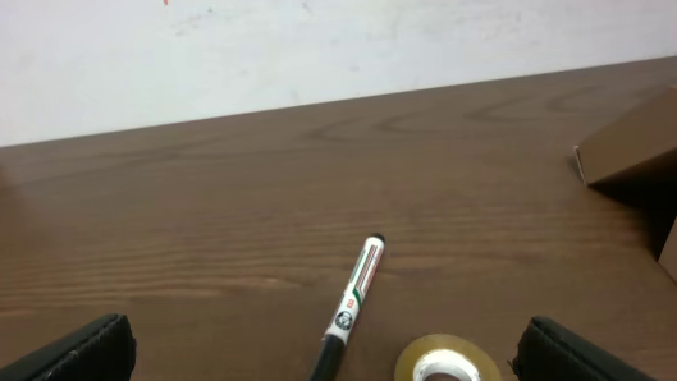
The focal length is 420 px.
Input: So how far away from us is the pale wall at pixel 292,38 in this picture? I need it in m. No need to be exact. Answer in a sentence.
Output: The photo places the pale wall at pixel 292,38 at a depth of 0.55 meters.
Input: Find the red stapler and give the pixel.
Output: I can't spot any red stapler.
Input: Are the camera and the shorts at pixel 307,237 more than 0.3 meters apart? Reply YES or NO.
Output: I can't see the shorts here.
